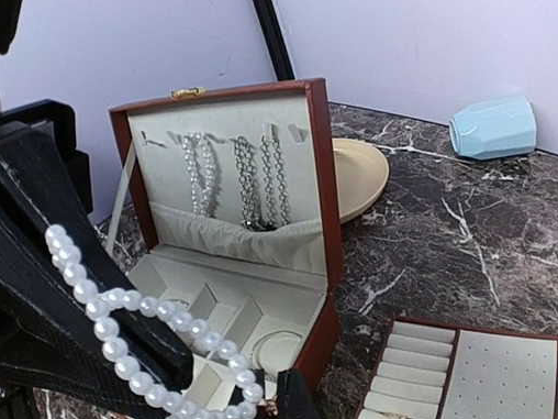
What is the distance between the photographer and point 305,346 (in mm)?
276

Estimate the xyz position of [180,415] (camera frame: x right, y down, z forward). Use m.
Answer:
(-0.019, 0.041, 0.066)

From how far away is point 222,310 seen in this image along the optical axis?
1.275 feet

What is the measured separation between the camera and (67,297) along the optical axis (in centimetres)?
6.6

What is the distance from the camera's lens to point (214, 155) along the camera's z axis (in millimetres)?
328

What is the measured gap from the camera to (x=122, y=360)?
0.063m

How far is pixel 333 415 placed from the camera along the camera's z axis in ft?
0.916

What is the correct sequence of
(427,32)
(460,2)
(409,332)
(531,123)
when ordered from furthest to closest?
1. (427,32)
2. (460,2)
3. (531,123)
4. (409,332)

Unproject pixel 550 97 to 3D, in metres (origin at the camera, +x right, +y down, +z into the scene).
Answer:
(0.384, -0.152, 0.418)

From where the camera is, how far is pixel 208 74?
0.735 m

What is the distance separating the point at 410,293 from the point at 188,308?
0.225 m

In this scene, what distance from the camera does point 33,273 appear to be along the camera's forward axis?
0.065m

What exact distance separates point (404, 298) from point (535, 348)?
0.455 ft

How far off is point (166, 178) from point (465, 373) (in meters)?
0.327

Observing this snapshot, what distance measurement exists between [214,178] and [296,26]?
0.539m

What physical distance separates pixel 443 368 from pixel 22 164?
0.300m

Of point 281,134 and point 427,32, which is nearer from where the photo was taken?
point 281,134

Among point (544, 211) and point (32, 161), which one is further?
point (544, 211)

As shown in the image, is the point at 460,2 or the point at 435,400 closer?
the point at 435,400

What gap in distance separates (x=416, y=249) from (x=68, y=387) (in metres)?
0.378

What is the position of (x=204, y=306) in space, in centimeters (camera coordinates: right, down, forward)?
(-7.8, 10.3, 38.7)

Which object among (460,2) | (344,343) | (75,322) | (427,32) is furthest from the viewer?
(427,32)

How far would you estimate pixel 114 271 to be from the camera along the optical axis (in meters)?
0.078
